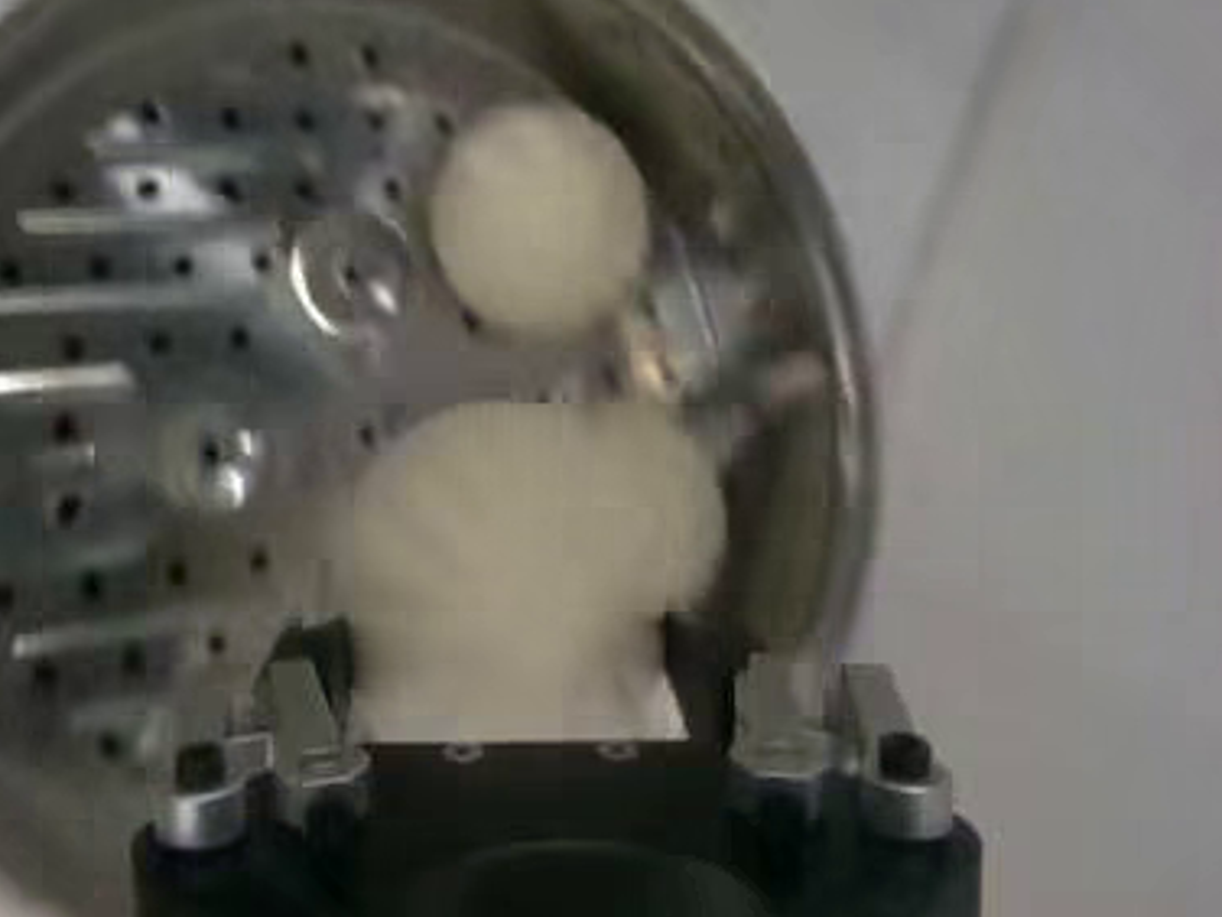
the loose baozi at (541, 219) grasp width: 7.2 cm
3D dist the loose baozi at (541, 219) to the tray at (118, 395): 13.9 cm
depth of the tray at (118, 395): 31.6 cm
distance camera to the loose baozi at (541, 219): 33.7 cm
